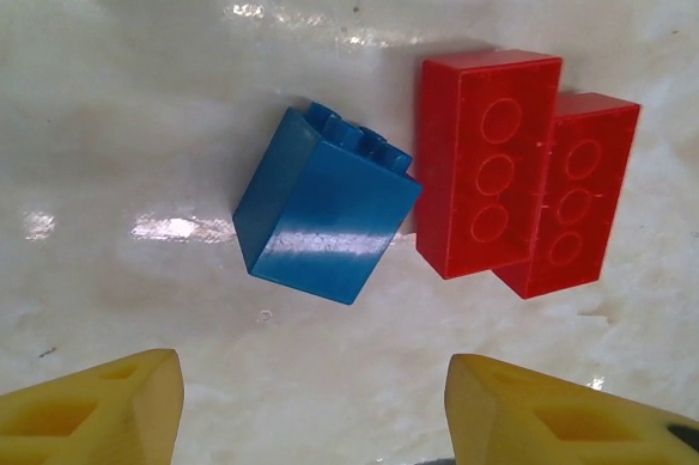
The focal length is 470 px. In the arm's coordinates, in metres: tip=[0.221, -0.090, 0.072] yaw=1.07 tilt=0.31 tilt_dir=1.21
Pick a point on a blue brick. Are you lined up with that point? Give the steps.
Blue brick: pixel (324, 206)
Going straight down, the gripper lands at: (278, 292)
Gap right in the image: about 0.012 m
Gap up in the image: about 0.022 m
Image right, in the arm's axes = (cos(yaw), sin(yaw)) = (cos(1.07), sin(1.07)) = (0.480, 0.877)
Image up, in the arm's axes = (-sin(yaw), cos(yaw)) = (-0.877, 0.480)
Move = gap right * image right + gap up * image up = 0.012 * (0.480, 0.877) + 0.022 * (-0.877, 0.480) = (-0.014, 0.021) m
New position = tip + move = (0.221, -0.090) + (-0.014, 0.021) = (0.207, -0.069) m
Distance to move = sqrt((-0.014)^2 + 0.021^2) = 0.025 m
Lined up (within 0.02 m)? 0.025 >= 0.02, so no
